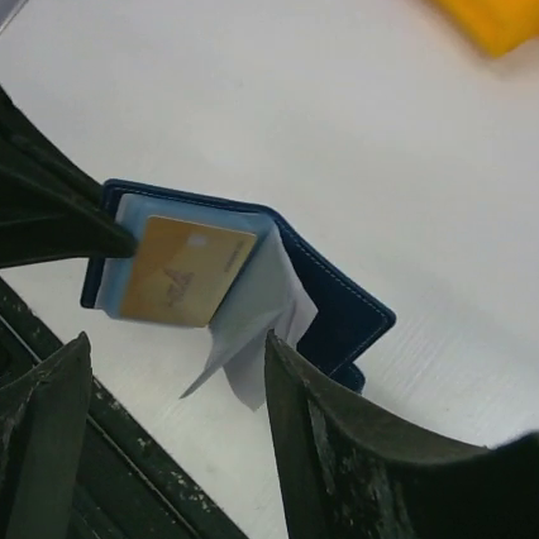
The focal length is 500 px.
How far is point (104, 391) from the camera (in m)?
0.472
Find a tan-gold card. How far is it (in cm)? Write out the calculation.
Location: (186, 266)
Opposite edges: (133, 265), (231, 283)
Apparent size = √((231 - 133)² + (283 - 265)²) = 100 px
True size ≈ 5.2 cm
Depth = focal length · true size / apparent size = 500 · 5.2 / 100 = 26.0 cm
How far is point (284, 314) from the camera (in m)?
0.228
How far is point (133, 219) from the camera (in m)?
0.233
